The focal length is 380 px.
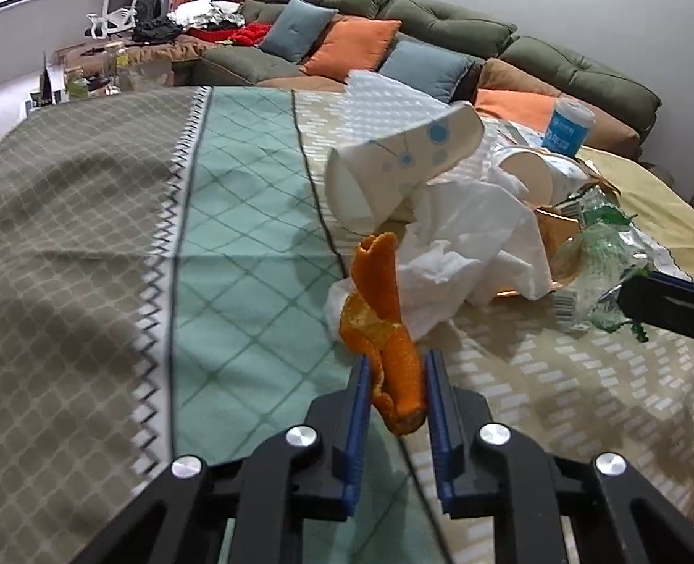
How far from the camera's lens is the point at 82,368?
0.118 meters

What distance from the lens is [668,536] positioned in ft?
0.120

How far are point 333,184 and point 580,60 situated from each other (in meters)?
1.556

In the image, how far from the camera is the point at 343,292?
171 millimetres

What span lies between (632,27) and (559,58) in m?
0.405

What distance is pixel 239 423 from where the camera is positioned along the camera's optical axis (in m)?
0.122

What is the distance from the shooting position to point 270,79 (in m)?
1.523

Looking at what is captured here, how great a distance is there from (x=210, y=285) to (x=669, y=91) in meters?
1.743

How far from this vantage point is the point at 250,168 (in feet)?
0.797

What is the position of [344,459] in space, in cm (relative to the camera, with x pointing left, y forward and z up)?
(0.1, 7.6, -3.8)

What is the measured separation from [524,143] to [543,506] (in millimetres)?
454

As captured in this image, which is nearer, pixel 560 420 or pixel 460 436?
pixel 460 436

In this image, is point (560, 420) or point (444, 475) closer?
point (444, 475)

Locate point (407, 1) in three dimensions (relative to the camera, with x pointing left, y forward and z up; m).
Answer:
(-0.255, 1.518, 1.409)

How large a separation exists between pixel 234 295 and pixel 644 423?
20.9 centimetres

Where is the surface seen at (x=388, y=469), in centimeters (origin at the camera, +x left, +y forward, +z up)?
(-1.2, 11.9, -6.4)

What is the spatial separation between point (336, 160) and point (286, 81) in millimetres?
1567

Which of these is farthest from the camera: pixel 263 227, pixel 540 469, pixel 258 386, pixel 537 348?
pixel 263 227

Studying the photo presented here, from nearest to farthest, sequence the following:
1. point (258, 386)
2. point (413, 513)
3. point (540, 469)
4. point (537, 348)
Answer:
point (540, 469) → point (413, 513) → point (258, 386) → point (537, 348)

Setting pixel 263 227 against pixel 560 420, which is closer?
pixel 560 420

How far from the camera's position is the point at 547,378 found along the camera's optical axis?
15.7 cm

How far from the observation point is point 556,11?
1181 mm

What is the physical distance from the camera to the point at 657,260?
0.885 feet
